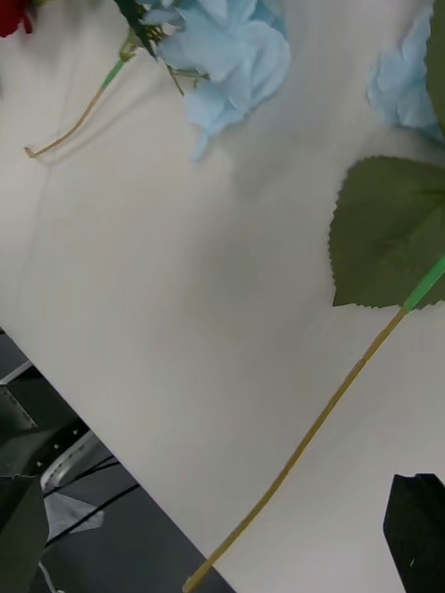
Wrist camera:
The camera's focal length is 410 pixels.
The Euclidean distance from the spot at pixel (402, 304) to the thin stem seen at (301, 448) measures 125 mm.
Looking at the spot at pixel (80, 574) and the spot at pixel (304, 580), what sits nearer the lens is the spot at pixel (304, 580).
Measured from the camera, the thin stem seen at (301, 448) is 289 mm away.
